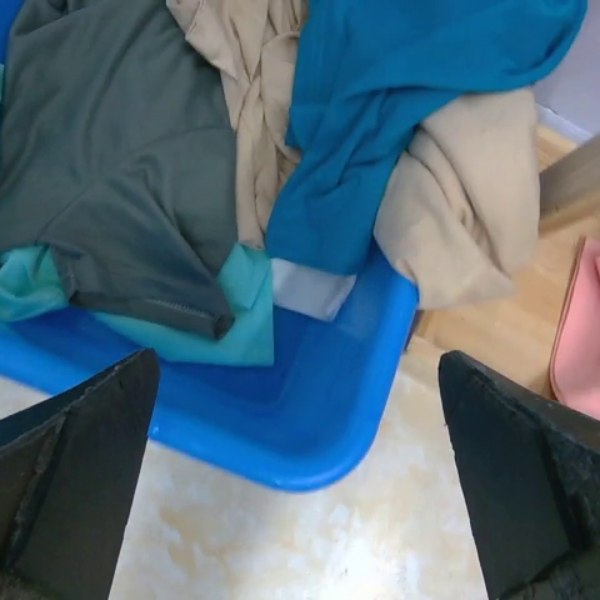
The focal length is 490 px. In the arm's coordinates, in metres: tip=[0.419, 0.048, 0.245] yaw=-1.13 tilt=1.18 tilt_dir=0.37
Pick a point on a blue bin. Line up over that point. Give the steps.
Blue bin: pixel (291, 425)
Where the gripper would land: (250, 412)
Gap right in the image ≈ 0.023 m
Gap up in the image ≈ -0.010 m
Image right, in the arm's axes = (cos(yaw), sin(yaw)) = (cos(-1.13), sin(-1.13)) = (0.427, -0.904)
Image up, in the arm's axes = (-sin(yaw), cos(yaw)) = (0.904, 0.427)
Move = gap right × image right + gap up × image up = 0.023 × (0.427, -0.904) + (-0.010) × (0.904, 0.427) = (0.001, -0.025) m
New position = tip + move = (0.419, 0.048) + (0.001, -0.025) = (0.420, 0.023) m
Length of the move = √(0.001² + (-0.025)²) = 0.025 m
Lined up before moving (within 0.02 m)? 0.025 ≥ 0.02, so no
